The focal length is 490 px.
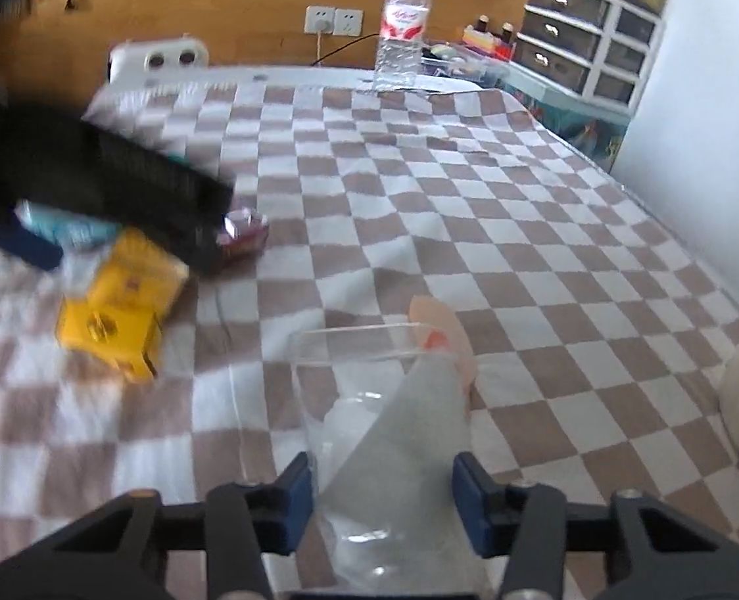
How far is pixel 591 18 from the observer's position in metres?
0.940

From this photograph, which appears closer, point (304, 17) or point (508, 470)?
point (508, 470)

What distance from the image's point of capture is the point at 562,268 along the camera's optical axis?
1.227 feet

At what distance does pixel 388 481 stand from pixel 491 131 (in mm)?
591

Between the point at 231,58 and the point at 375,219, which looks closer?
the point at 375,219

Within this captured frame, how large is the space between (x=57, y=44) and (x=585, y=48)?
4.595 feet

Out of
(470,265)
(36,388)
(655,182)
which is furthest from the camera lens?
(655,182)

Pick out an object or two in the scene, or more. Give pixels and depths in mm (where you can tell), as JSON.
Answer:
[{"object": "clear plastic container", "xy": [365, 386]}, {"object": "yellow cigarette box", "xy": [121, 301], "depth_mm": 224}]

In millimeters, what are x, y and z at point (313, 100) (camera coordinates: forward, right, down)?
(594, -73, -257)

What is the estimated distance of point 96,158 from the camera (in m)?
0.129

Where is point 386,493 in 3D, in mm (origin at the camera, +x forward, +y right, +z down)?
(122, 4, 51)

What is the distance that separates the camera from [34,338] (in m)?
0.238

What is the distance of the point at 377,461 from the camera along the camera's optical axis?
122mm

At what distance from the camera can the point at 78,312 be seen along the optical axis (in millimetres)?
214

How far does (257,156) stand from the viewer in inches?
18.01

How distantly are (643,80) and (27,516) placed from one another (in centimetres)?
140.3

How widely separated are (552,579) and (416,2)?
0.682 metres

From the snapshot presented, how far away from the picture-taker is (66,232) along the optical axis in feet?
0.934
